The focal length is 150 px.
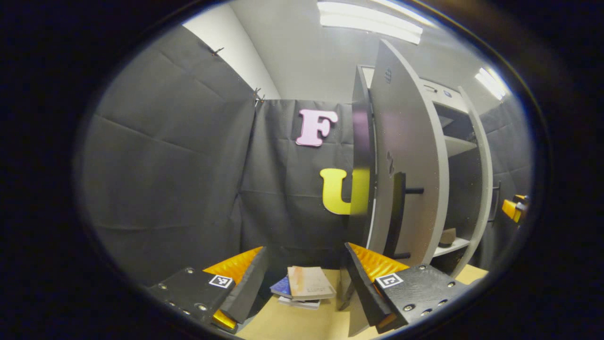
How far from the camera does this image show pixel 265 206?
3.238ft

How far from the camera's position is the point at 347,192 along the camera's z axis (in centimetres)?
102.9

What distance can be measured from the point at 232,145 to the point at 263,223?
2.110 ft

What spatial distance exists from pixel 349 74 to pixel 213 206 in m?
2.780

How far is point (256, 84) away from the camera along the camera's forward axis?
178.8 centimetres

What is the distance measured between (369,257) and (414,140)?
0.213 meters

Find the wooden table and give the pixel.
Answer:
[293, 323]

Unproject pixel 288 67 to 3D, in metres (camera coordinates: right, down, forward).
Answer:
(-0.243, -2.035, 1.997)

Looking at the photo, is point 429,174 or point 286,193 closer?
point 429,174

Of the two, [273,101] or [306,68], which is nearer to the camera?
[273,101]

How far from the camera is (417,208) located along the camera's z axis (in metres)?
0.174

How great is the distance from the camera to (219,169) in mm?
819

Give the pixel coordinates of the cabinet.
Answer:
(452, 156)

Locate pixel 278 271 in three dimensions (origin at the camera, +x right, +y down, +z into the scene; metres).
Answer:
(-0.182, 0.856, 0.897)

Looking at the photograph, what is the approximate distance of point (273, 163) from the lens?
3.514ft

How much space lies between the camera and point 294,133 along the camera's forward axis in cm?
114.2

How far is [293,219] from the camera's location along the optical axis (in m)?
0.984

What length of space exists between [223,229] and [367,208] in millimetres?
841
